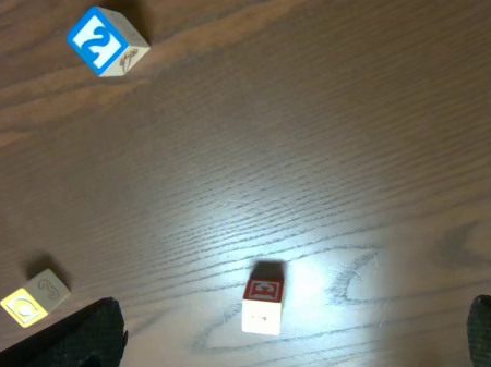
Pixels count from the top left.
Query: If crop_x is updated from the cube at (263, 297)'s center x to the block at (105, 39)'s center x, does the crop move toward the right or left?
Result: left
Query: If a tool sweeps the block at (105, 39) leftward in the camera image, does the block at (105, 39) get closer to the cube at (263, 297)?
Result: no
